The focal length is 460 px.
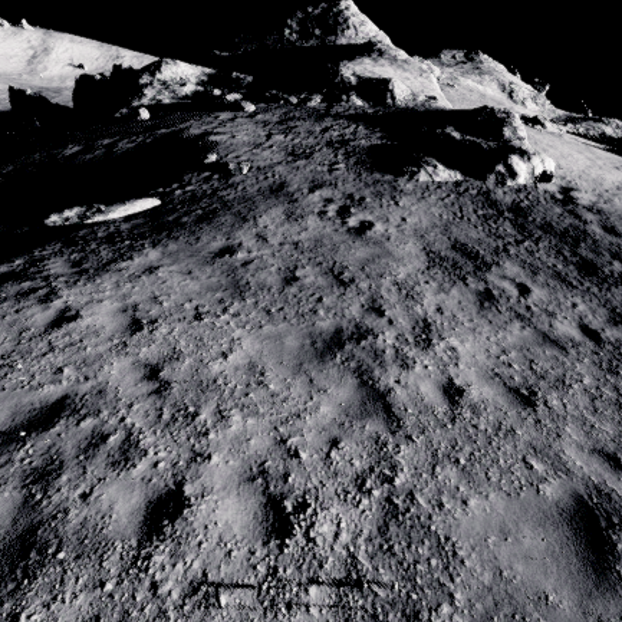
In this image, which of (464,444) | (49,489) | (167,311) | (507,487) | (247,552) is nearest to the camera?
(247,552)

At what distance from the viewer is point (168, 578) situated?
3.49 metres

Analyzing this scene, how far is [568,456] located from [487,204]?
12.2m

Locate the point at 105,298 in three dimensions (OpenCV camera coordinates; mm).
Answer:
(-3480, -197, 7737)

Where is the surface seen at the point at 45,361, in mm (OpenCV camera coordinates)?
(-3483, 670, 5895)

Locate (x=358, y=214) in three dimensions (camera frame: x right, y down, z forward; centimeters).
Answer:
(135, -273, 1363)

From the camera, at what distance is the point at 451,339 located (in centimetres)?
780

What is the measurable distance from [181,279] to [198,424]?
4.30m

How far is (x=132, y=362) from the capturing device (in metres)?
6.13

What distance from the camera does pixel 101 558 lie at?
11.7ft

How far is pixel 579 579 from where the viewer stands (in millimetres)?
3916

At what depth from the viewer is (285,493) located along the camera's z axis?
4.42m

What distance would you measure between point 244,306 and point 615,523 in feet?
19.5

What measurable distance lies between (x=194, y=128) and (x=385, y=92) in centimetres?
1319

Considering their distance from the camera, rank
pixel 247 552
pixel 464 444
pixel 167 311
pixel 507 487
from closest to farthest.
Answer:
1. pixel 247 552
2. pixel 507 487
3. pixel 464 444
4. pixel 167 311

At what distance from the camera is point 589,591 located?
3823 millimetres

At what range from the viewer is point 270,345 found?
23.0 ft

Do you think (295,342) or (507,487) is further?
(295,342)

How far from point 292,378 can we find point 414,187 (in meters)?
12.4

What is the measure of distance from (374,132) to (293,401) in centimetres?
2066

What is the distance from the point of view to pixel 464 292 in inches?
383

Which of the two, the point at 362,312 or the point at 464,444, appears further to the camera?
the point at 362,312

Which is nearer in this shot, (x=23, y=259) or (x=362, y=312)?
(x=362, y=312)
